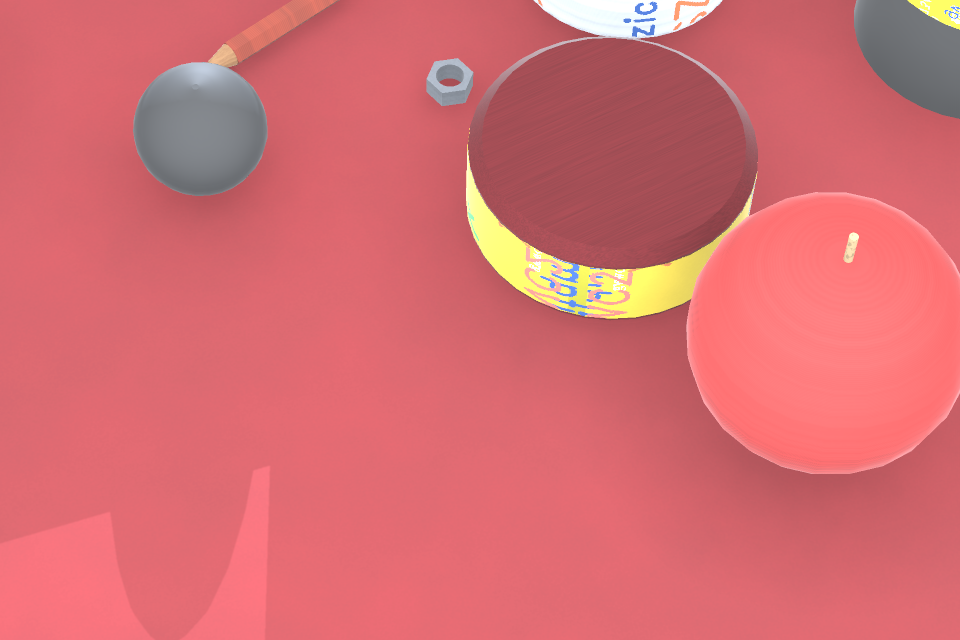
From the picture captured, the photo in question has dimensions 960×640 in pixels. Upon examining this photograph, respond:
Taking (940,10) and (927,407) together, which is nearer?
(927,407)

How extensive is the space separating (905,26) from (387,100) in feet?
0.53

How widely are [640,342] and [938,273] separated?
3.94 inches

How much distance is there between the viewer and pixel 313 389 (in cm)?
69.1

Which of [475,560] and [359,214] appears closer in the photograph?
[475,560]

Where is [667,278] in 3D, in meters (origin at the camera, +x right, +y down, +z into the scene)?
(0.054, -0.012, 0.688)

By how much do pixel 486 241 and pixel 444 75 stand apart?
74 mm

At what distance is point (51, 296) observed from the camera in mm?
706

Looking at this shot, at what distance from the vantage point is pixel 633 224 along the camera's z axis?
2.238 feet

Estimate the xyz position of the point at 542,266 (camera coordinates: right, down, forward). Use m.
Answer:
(0.018, -0.015, 0.688)

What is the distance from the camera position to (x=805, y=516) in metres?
0.67

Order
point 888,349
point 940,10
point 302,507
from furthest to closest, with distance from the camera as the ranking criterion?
point 940,10, point 302,507, point 888,349

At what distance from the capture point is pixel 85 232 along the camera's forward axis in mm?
719

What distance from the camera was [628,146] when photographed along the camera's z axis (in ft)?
2.29

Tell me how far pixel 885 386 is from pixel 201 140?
21.1 cm

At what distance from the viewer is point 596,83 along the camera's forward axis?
710 millimetres

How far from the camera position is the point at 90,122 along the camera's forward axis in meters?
0.74

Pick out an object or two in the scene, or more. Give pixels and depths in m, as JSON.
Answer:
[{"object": "nut", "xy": [447, 72], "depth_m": 0.752}, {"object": "ball", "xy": [200, 128], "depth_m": 0.697}]
